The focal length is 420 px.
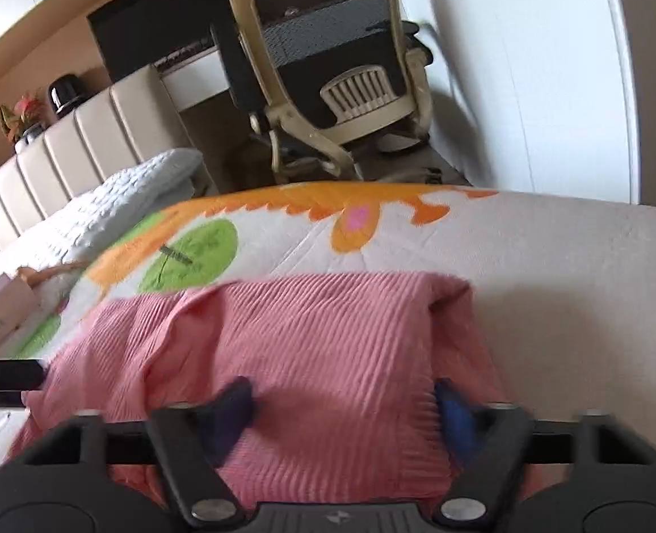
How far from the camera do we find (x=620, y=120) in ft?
1.558

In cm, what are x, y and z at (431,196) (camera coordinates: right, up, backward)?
(8.1, 5.5, -32.7)

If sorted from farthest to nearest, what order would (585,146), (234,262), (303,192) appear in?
1. (585,146)
2. (303,192)
3. (234,262)

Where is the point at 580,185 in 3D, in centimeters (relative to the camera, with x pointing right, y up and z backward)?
(45.8, 15.3, -67.3)

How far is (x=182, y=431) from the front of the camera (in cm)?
7.9

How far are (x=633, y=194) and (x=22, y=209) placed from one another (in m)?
2.136

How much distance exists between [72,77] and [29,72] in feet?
1.006

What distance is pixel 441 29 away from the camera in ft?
3.499

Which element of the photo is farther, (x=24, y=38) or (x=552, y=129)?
(x=24, y=38)

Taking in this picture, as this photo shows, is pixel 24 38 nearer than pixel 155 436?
No

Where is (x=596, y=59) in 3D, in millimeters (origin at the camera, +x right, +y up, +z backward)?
(378, 302, -467)

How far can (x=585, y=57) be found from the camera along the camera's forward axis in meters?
0.493

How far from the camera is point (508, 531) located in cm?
4.8

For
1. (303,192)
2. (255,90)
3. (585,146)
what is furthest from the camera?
(255,90)

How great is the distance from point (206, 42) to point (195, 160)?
2.310 ft

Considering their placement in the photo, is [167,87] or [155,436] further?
[167,87]

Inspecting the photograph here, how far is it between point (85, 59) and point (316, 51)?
4.880 ft

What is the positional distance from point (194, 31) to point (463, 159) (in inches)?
50.55

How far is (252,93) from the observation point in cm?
93.4

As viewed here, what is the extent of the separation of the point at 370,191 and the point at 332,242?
0.072 m

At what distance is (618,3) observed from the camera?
1.180ft

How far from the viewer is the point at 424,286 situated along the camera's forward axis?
0.158 m

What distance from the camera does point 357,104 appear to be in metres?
1.064
